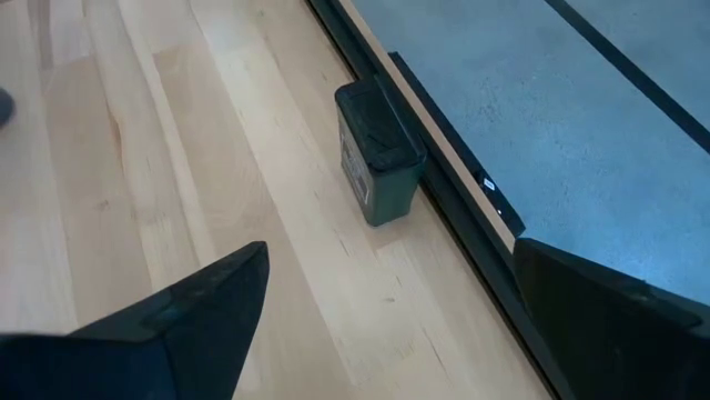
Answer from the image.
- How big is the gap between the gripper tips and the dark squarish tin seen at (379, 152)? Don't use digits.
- Eight centimetres.
